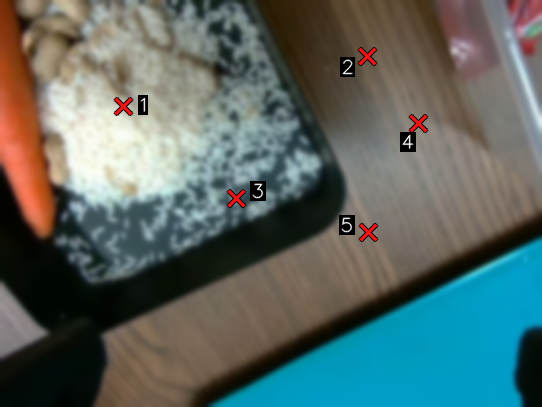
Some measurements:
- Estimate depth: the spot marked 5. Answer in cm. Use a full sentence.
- The z-distance from the camera to the spot marked 5 is 26.8 cm.
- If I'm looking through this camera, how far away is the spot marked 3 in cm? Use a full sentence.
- Looking through the camera, the spot marked 3 is about 26.1 cm away.
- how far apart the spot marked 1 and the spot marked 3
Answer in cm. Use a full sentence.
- In the real scene, the spot marked 1 and the spot marked 3 are separated by 7.9 cm, point to point.
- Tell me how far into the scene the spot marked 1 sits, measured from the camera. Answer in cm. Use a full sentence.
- The z-distance from the camera to the spot marked 1 is 23.2 cm.
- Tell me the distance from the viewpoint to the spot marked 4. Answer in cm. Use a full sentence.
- Relative to the camera, the spot marked 4 sits at a depth of 24.3 cm.
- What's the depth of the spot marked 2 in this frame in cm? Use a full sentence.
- From the viewpoint of this photo, the spot marked 2 is 23.2 cm away.
